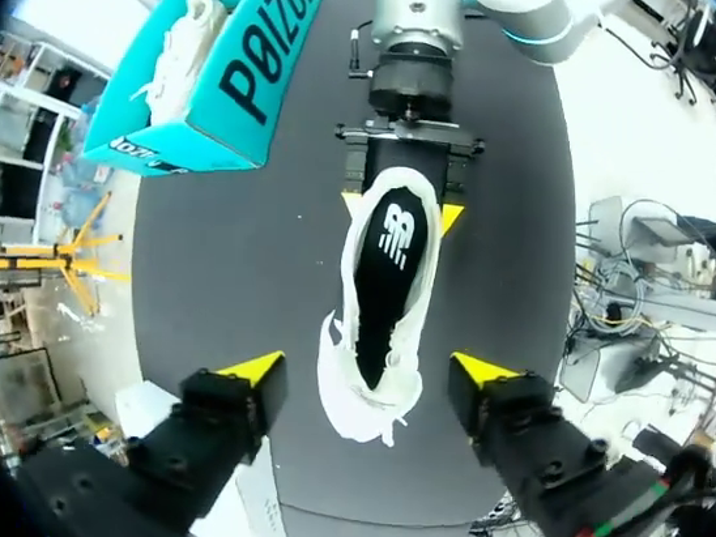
Which one is closer to the lens, the spot at (314, 126) or the spot at (141, 204), in this image?
1: the spot at (314, 126)
2: the spot at (141, 204)

1

In three-dimensional space, how far apart are the spot at (205, 160) and the spot at (518, 414)?
1: 18.9 centimeters
2: 26.6 centimeters
3: 37.4 centimeters

3

Nearer to camera: the spot at (437, 131), or the spot at (186, 362)?
1: the spot at (437, 131)
2: the spot at (186, 362)

1

Find how much deeper the spot at (205, 160) is than the spot at (518, 414) in this image.
1: 22.8 centimeters
2: 10.6 centimeters
3: 7.2 centimeters
4: 15.5 centimeters

1

